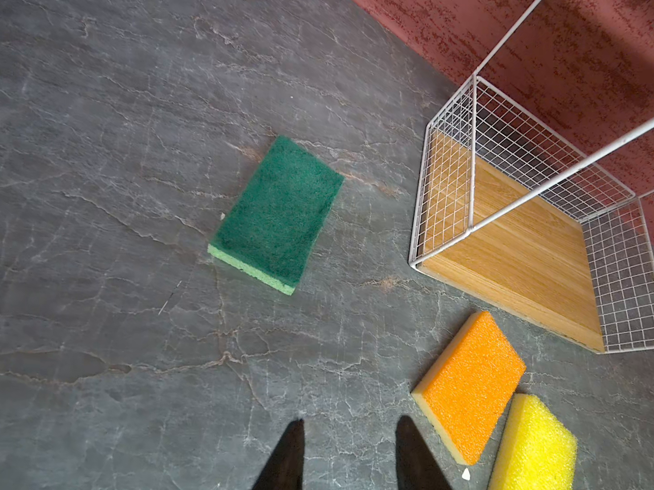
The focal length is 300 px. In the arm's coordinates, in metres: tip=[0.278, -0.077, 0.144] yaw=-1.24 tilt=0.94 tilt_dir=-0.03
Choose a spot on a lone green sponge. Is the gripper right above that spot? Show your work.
Lone green sponge: at (278, 213)
Going straight down, the gripper lands at: (261, 416)
Error right in the picture ≈ -0.004 m
Error up in the picture ≈ 0.138 m
Picture right, in the arm's axes = (cos(yaw), sin(yaw)) = (cos(-1.24), sin(-1.24)) = (0.325, -0.946)
Picture up, in the arm's axes = (-sin(yaw), cos(yaw)) = (0.946, 0.325)
Move = error right × picture right + error up × picture up = -0.004 × (0.325, -0.946) + 0.138 × (0.946, 0.325) = (0.129, 0.049) m
Goal = tip + move = (0.278, -0.077) + (0.129, 0.049) = (0.407, -0.028) m
Length of the move = √(0.129² + 0.049²) = 0.138 m
Lined up (within 0.02 m)? 0.138 ≥ 0.02, so no
